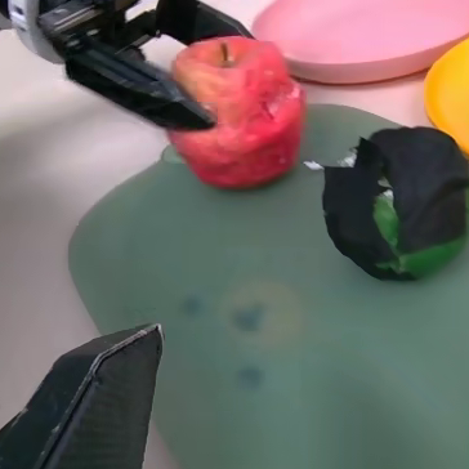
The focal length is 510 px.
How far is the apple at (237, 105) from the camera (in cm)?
26.9
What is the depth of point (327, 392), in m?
0.195
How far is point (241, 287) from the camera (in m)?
0.241
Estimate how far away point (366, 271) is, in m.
0.225
